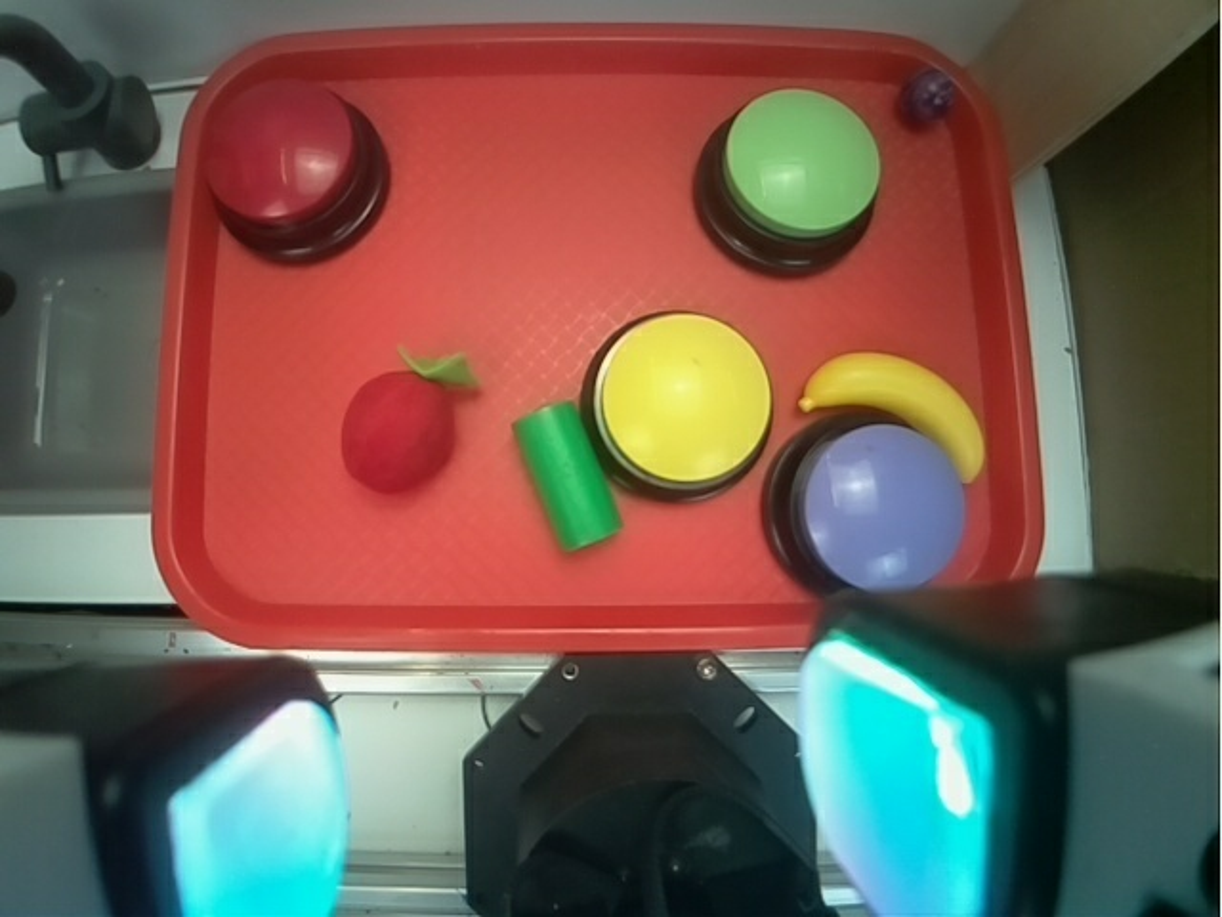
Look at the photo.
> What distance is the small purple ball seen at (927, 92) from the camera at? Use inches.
11.4 in.
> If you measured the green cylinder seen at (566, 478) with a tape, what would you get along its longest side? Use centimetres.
6.1 cm.
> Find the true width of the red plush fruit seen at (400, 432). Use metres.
0.047 m.
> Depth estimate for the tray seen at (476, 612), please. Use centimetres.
27.7 cm.
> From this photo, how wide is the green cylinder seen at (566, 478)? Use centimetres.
2.9 cm.
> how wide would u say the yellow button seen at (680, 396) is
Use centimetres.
7.3 cm.
